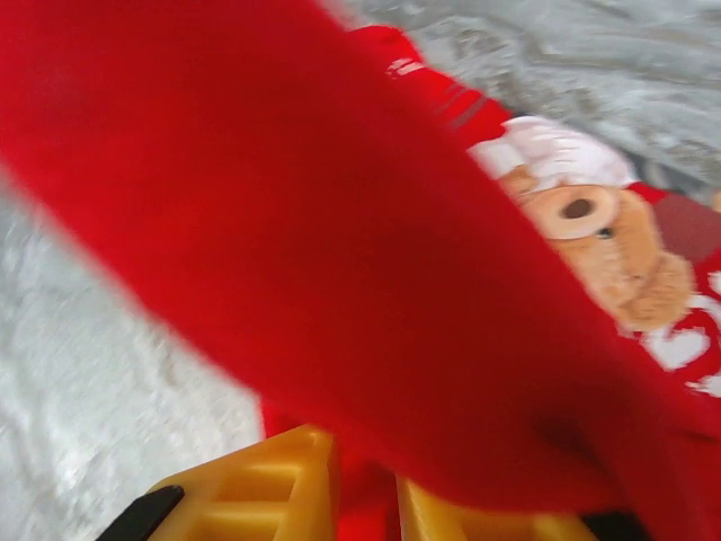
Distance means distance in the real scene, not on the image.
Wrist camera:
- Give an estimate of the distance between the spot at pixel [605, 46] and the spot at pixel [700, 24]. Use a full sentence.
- The straight-line distance between the spot at pixel [605, 46] and the spot at pixel [700, 24] is 8.0 cm.
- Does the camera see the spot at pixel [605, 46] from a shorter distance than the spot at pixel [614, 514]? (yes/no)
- No
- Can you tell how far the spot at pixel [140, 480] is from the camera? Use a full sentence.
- The depth of the spot at pixel [140, 480] is 26.4 cm.
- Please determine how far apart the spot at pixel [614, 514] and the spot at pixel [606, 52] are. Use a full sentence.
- As the crow flies, the spot at pixel [614, 514] to the spot at pixel [606, 52] is 43.8 cm.
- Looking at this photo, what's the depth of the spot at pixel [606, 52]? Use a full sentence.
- The spot at pixel [606, 52] is at a depth of 38.5 cm.
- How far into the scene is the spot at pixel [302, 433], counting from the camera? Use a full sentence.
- The spot at pixel [302, 433] appears at a camera distance of 8.2 cm.
